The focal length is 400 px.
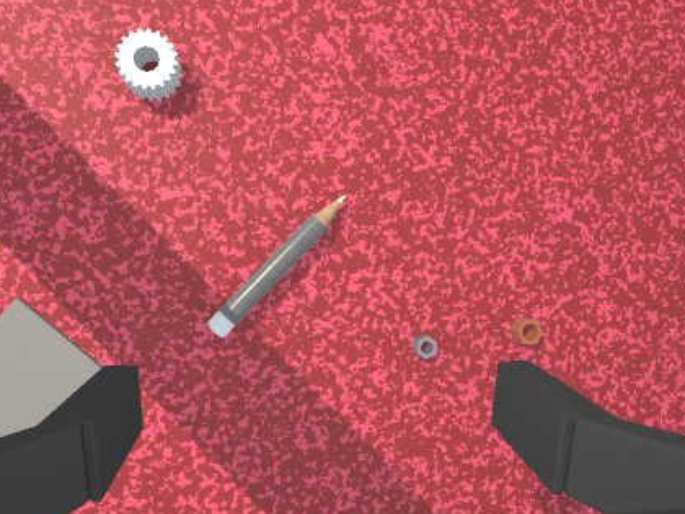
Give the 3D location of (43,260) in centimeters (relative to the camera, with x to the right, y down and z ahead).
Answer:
(-17.7, 0.2, 21.6)

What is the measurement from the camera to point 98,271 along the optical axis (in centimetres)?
22.3

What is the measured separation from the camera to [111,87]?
0.744 feet

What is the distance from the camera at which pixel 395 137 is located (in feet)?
0.88

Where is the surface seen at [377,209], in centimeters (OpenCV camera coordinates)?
(2.1, -3.0, 26.6)

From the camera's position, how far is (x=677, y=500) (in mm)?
85

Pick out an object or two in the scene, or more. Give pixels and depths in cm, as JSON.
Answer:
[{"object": "tile", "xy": [12, 376], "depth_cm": 20.7}, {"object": "gear", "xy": [144, 54], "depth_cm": 22.4}, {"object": "marker", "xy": [273, 270], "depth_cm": 23.5}, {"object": "nut", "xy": [431, 348], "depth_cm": 26.9}]

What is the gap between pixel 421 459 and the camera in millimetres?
270

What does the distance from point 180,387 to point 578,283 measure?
0.27m

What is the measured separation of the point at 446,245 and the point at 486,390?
0.332ft

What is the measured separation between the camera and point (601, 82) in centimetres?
30.6

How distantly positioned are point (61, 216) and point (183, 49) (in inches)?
4.90

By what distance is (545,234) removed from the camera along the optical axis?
0.29 meters

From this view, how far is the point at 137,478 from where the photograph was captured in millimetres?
226
